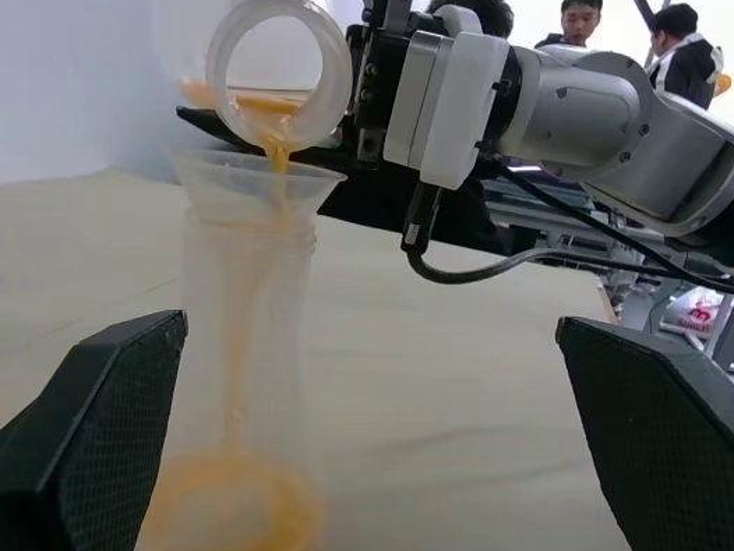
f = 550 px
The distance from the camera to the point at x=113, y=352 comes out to 3 inches.
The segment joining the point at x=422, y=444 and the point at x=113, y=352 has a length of 10 inches.
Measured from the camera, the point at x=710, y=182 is 11 inches away.
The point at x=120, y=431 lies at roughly 3 inches from the camera.
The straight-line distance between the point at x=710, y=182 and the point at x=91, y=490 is 11 inches.
